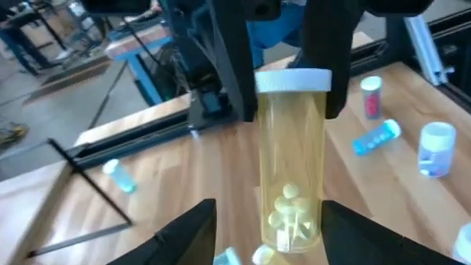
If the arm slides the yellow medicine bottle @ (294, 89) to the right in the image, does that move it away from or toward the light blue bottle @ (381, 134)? Toward.
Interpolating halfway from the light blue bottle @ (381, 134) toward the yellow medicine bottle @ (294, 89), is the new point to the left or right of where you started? Left.
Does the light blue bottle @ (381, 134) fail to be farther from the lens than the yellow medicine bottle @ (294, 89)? No.
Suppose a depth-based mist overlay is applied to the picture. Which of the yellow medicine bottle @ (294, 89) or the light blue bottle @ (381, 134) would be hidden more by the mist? The light blue bottle.
